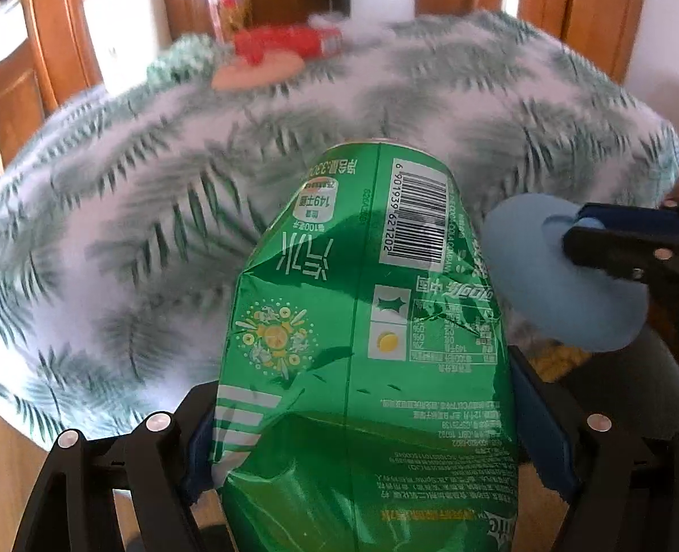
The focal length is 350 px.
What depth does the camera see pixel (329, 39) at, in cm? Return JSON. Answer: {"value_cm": 31.9}
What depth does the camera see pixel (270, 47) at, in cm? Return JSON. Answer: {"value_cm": 34.6}
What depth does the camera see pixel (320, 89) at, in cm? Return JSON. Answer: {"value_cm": 26.8}
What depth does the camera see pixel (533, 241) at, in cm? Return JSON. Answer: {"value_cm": 13.5}
